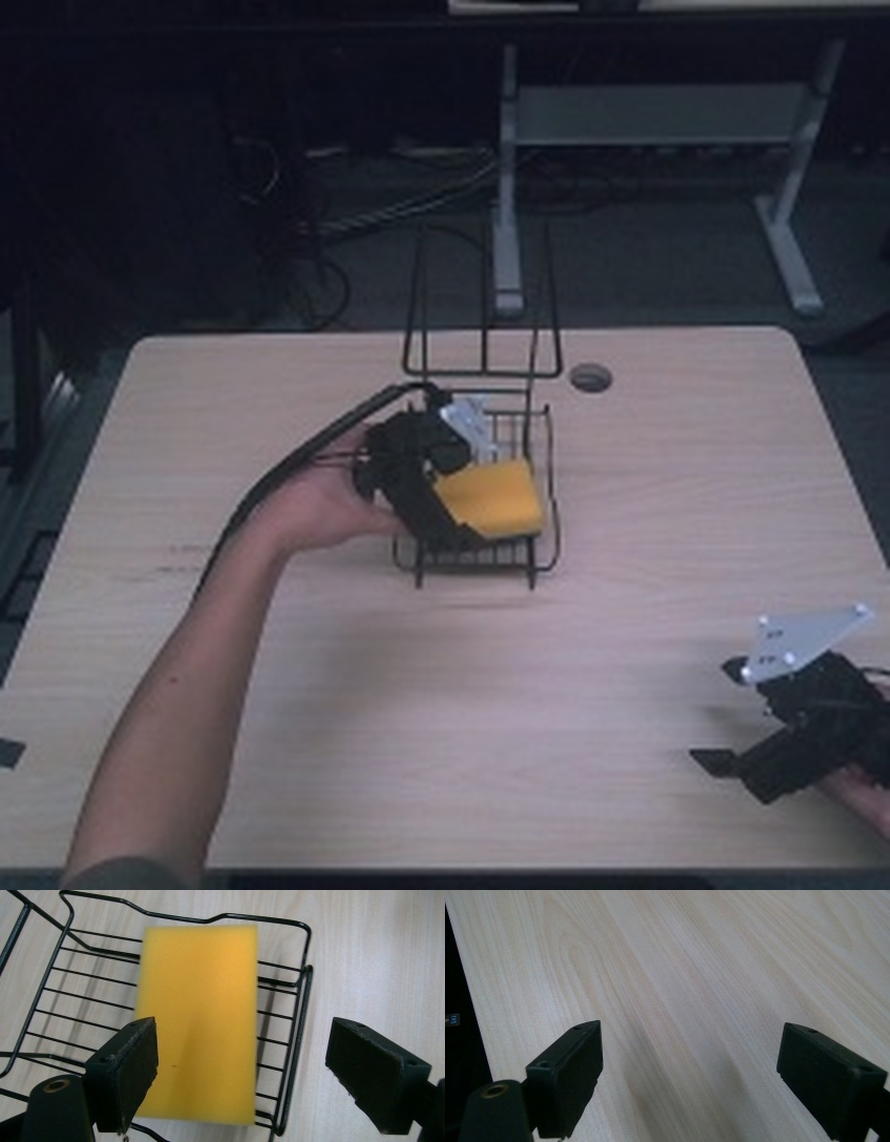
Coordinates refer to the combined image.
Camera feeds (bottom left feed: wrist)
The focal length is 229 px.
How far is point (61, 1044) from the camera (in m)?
0.199
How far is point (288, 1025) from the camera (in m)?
0.184
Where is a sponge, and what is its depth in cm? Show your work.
Position in the image: (202, 1016)
Edges: (196, 927), (196, 1119)
Size in the image = 1119 - 927 = 192 px
Actual size ≈ 10.6 cm
Depth = focal length · actual size / size in the image = 229 · 10.6 / 192 = 12.6 cm
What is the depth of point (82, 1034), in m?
0.199
